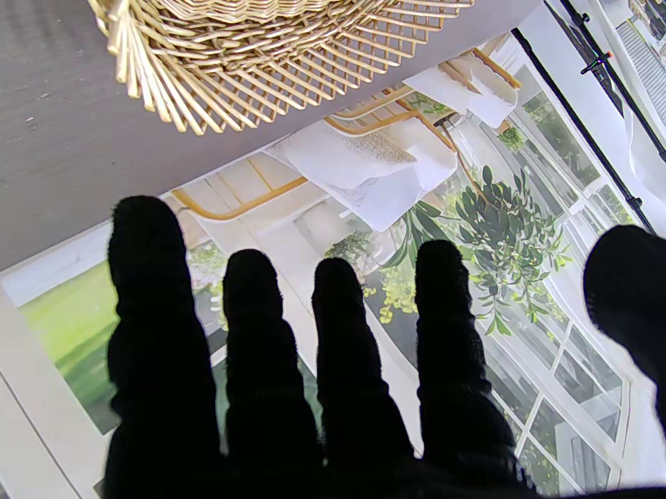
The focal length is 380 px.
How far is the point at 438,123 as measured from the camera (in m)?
0.763

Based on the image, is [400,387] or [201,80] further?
[400,387]

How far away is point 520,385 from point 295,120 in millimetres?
578

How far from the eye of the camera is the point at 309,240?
568mm

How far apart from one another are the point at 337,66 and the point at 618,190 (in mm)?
1188

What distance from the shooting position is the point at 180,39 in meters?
0.231

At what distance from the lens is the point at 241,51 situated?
0.892 feet

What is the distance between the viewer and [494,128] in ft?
2.882

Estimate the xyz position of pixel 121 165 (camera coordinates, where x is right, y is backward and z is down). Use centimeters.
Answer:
(-20.8, -37.8, -8.3)

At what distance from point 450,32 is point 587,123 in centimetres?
86.6

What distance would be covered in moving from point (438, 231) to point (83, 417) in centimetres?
57.7

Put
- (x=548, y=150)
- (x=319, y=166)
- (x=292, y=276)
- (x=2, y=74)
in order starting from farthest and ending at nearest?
(x=548, y=150)
(x=319, y=166)
(x=292, y=276)
(x=2, y=74)

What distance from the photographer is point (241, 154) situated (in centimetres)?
55.7

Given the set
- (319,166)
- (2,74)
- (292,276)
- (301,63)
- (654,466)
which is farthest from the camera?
(654,466)

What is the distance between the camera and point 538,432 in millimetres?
623

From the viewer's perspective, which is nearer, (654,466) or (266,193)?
(266,193)

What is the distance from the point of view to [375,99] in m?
0.707

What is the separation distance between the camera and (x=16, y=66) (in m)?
0.213

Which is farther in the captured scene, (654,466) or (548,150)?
(548,150)

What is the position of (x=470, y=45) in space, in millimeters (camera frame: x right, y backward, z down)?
(312, -842, -462)

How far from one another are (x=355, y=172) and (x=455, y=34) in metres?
0.329

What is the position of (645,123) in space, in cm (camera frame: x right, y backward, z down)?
(123.7, -144.7, -50.2)

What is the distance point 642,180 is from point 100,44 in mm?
1647
